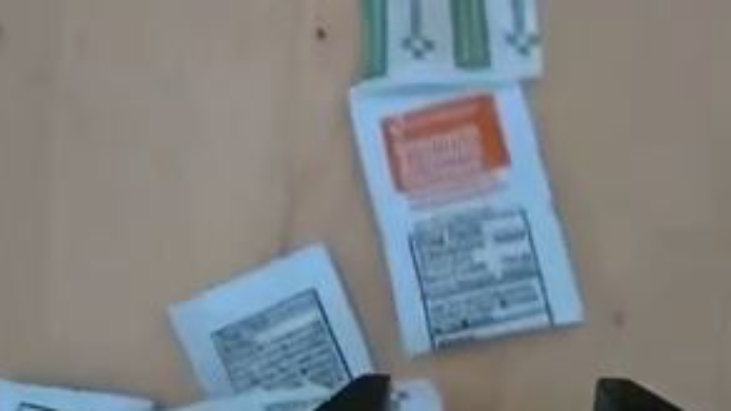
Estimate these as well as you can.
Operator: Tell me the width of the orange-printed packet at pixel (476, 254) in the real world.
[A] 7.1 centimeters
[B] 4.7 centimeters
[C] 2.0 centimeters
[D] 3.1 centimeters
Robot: [D]
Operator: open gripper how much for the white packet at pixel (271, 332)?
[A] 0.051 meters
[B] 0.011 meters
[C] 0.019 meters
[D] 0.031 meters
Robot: [D]
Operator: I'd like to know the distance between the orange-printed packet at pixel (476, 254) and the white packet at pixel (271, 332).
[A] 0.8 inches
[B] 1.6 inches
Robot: [B]
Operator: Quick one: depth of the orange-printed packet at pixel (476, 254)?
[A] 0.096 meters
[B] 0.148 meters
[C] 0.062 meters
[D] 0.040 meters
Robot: [B]
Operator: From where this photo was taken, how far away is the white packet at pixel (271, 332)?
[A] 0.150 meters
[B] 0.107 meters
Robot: [A]
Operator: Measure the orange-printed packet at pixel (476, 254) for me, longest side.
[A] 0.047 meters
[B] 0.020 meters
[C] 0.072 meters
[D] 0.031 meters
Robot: [A]
